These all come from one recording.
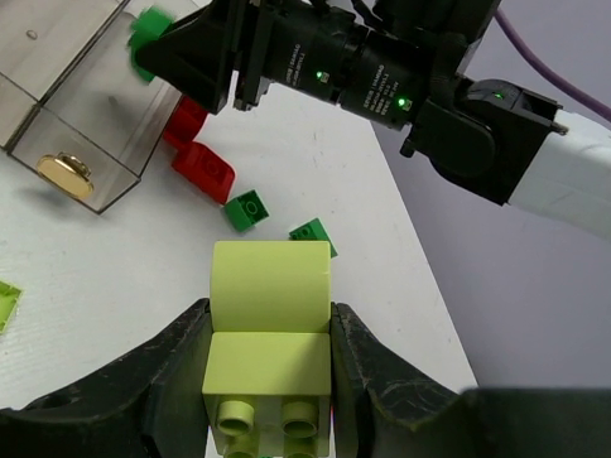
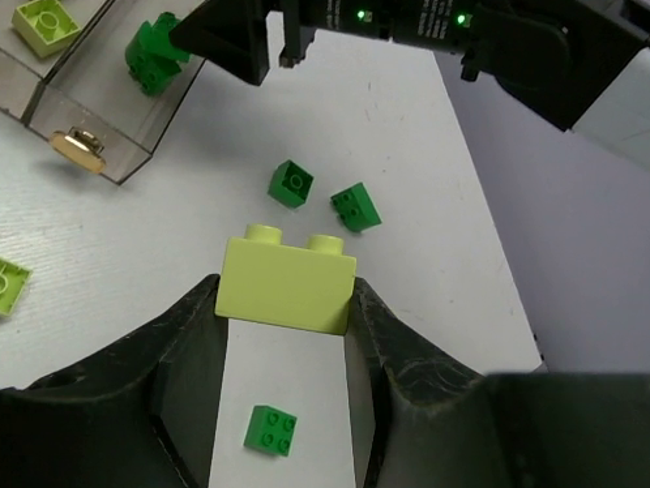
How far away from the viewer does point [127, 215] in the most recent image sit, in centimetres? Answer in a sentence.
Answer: As far as I can tell, point [127, 215] in the most recent image is 38.8 cm from the camera.
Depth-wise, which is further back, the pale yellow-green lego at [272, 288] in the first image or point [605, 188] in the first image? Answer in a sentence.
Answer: Of the pale yellow-green lego at [272, 288] in the first image and point [605, 188] in the first image, the one farther from the camera is point [605, 188] in the first image.
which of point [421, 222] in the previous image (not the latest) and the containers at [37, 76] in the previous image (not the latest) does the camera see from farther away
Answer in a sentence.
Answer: Of point [421, 222] in the previous image (not the latest) and the containers at [37, 76] in the previous image (not the latest), the more remote from the camera is point [421, 222] in the previous image (not the latest).
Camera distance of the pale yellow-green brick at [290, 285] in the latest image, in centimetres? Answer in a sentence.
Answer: The pale yellow-green brick at [290, 285] in the latest image sits 12.1 cm from the camera.
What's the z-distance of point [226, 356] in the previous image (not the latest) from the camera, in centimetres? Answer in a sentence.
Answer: Point [226, 356] in the previous image (not the latest) has a depth from the camera of 12.2 cm.
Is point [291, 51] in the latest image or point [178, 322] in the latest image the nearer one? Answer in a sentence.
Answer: Comparing point [291, 51] in the latest image with point [178, 322] in the latest image, the nearer to the camera is point [178, 322] in the latest image.
